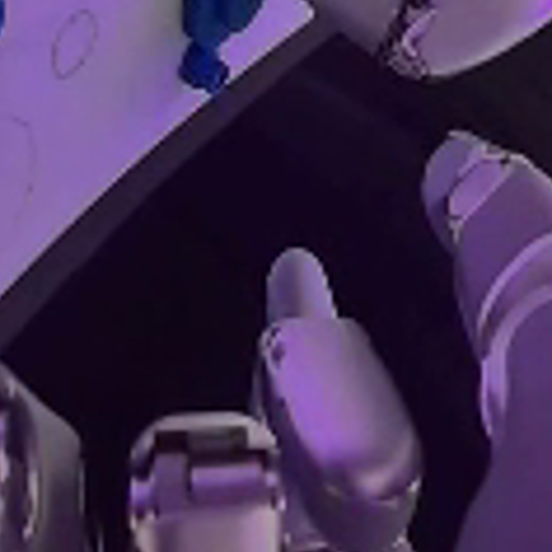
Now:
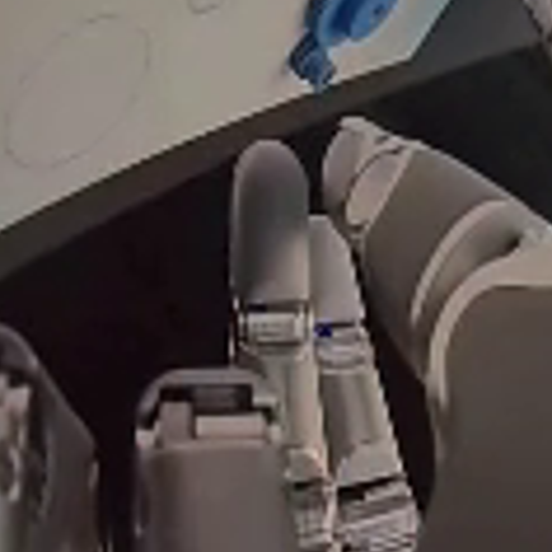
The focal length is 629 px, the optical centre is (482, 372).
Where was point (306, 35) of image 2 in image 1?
[188, 45]
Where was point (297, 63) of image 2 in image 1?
[187, 75]
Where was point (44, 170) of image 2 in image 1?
out of view
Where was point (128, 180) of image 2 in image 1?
[53, 256]
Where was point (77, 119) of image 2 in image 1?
out of view
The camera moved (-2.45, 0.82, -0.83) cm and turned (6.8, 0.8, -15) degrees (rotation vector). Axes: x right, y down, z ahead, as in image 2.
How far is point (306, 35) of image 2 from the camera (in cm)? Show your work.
In image 1: (188, 45)
Lens distortion: too large to triangulate
Estimated depth ≈ 30.7 cm
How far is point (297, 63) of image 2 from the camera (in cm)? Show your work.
In image 1: (187, 75)
Lens distortion: too large to triangulate
Estimated depth ≈ 30.9 cm
